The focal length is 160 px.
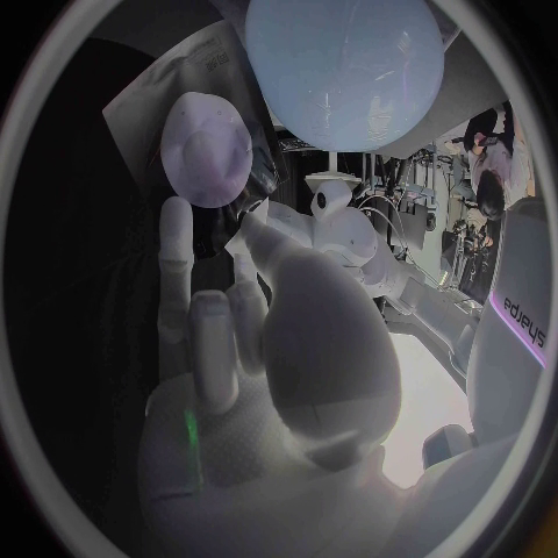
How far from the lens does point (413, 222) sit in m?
0.96

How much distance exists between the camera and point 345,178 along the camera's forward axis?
50.60 inches

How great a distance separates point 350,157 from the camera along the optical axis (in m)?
2.03
